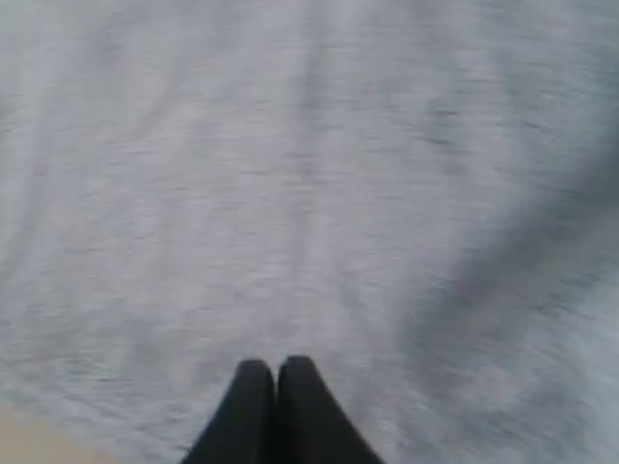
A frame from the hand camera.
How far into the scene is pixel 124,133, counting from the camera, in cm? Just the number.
19.6
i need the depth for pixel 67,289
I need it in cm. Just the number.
20.9
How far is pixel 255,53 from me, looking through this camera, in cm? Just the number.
17.8
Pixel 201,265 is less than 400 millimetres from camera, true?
yes
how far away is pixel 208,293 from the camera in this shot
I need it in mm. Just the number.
191
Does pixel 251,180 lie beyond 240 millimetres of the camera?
no
